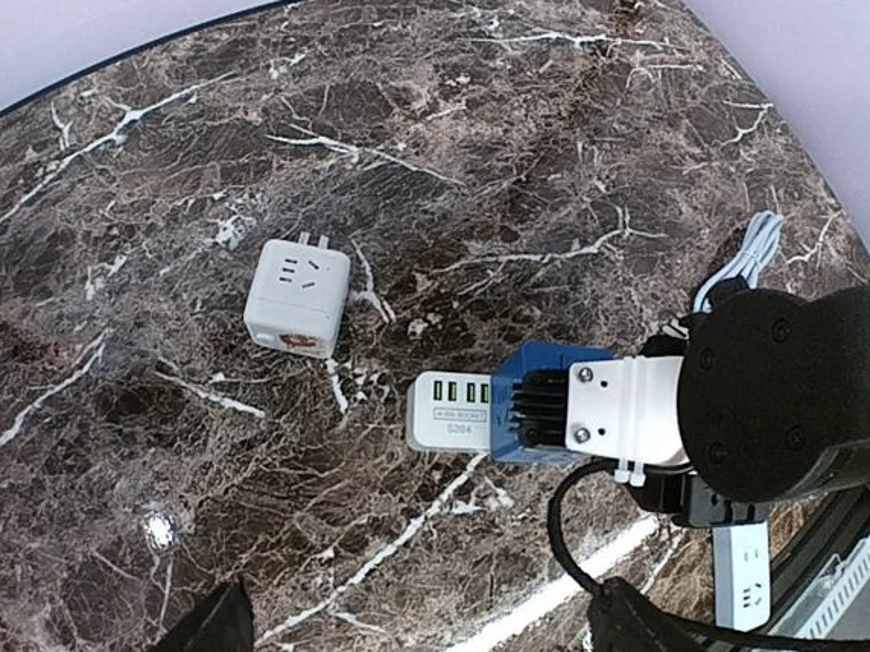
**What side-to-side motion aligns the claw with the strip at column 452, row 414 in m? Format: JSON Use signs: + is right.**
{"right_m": 0.019}

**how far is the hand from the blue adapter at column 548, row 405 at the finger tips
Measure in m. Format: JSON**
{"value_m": 0.137}

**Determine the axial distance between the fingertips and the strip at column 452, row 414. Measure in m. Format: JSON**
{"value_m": 0.217}

